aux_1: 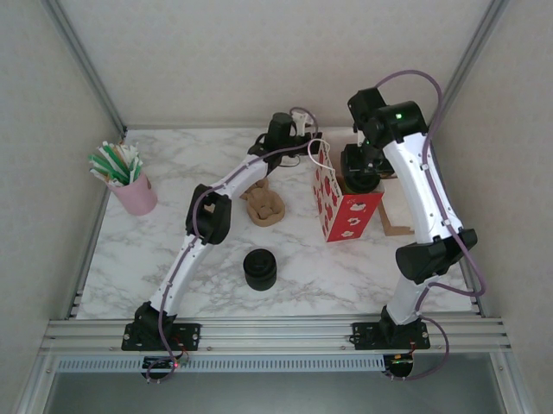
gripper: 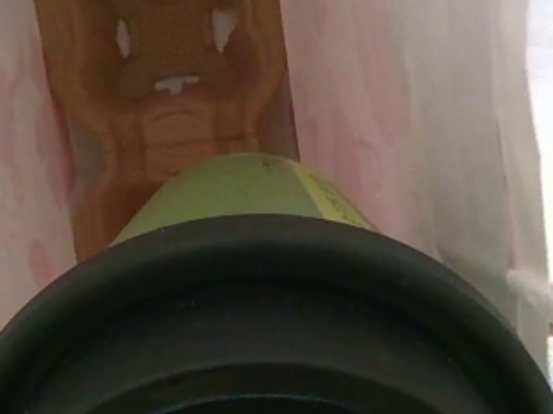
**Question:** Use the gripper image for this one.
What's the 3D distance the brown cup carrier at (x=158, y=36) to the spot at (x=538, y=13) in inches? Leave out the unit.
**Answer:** 7.2

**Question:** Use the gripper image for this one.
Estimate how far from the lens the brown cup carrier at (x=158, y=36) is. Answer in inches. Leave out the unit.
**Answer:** 14.0

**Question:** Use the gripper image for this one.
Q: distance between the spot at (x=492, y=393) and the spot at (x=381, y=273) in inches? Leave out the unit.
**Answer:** 0.9

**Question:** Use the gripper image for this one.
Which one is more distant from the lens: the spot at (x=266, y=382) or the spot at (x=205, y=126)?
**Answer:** spot at (x=205, y=126)

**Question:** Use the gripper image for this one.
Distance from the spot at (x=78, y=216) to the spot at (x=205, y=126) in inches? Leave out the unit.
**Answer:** 2.8

